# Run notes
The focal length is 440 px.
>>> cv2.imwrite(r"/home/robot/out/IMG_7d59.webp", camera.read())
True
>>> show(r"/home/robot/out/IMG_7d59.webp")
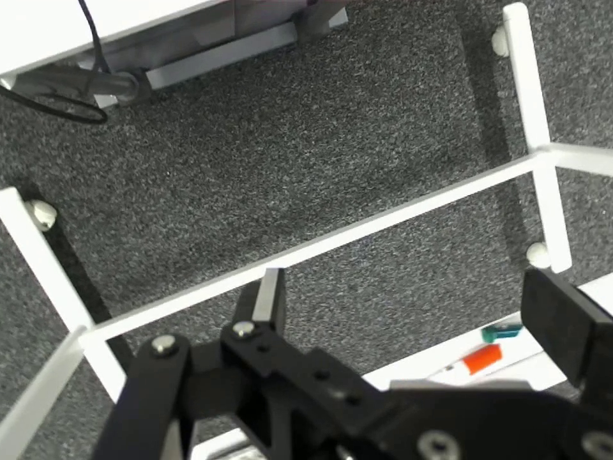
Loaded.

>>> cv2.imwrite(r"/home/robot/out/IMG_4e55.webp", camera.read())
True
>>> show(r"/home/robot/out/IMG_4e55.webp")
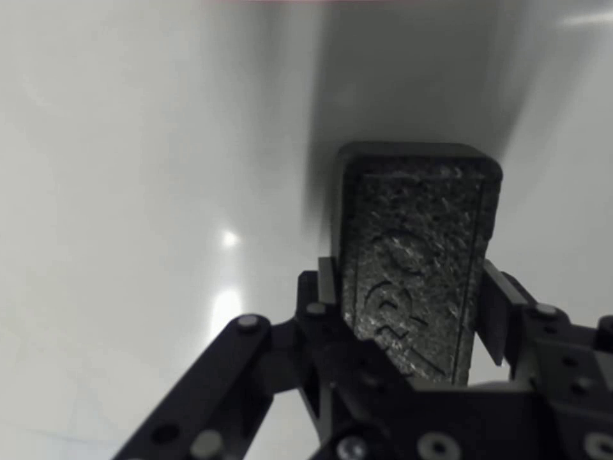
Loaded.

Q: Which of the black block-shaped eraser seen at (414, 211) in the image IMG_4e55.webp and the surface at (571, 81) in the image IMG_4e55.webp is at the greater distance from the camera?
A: Looking at the black block-shaped eraser seen at (414, 211) in the image IMG_4e55.webp and the surface at (571, 81) in the image IMG_4e55.webp, the one further back is the surface at (571, 81) in the image IMG_4e55.webp.
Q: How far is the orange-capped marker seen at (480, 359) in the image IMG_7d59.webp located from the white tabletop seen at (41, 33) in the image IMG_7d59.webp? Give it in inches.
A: A straight line from the orange-capped marker seen at (480, 359) in the image IMG_7d59.webp to the white tabletop seen at (41, 33) in the image IMG_7d59.webp would be 20.0 in long.
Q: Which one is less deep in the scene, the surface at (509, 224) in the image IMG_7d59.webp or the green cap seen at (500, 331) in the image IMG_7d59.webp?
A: In the depth comparison of the surface at (509, 224) in the image IMG_7d59.webp and the green cap seen at (500, 331) in the image IMG_7d59.webp, the closer one is the green cap seen at (500, 331) in the image IMG_7d59.webp.
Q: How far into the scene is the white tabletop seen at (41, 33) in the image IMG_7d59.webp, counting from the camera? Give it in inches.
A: Seen from the camera, the white tabletop seen at (41, 33) in the image IMG_7d59.webp lies at a depth of 13.8 in.
